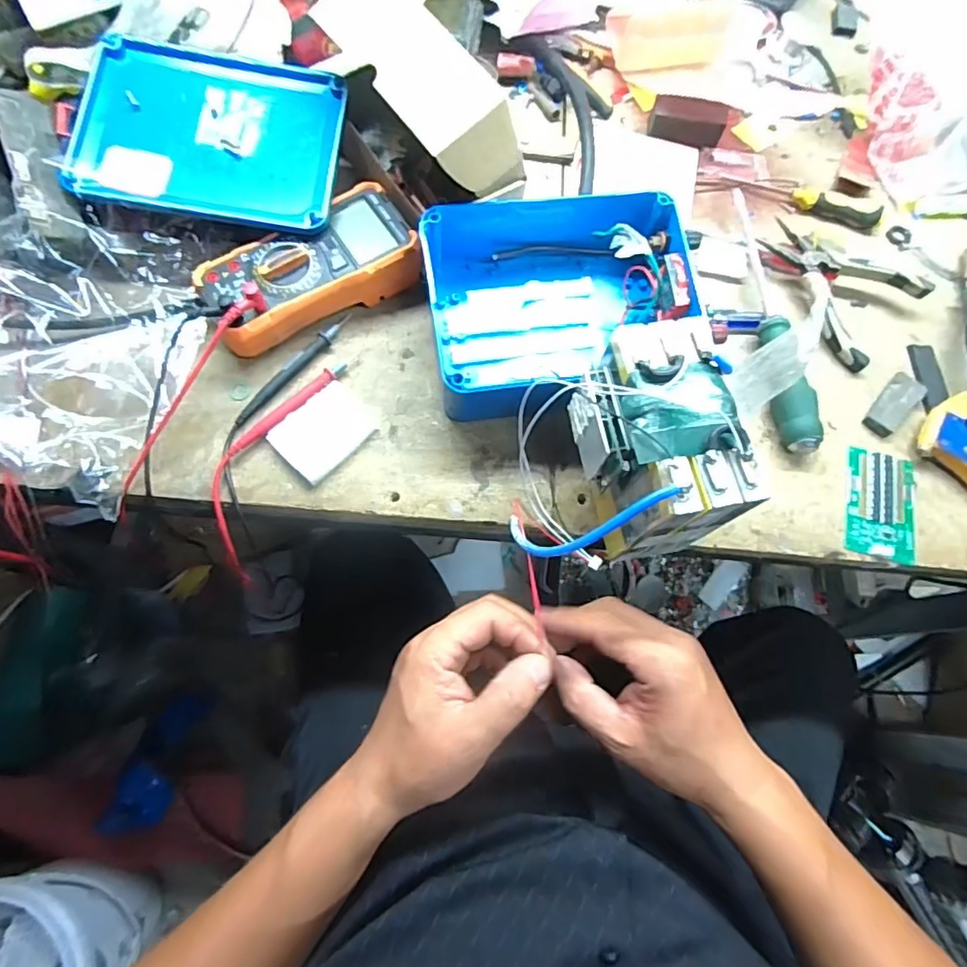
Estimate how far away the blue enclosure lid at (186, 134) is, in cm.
43.7
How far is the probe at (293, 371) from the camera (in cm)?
43.9
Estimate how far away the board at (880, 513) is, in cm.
43.1
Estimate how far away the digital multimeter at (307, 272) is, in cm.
44.5
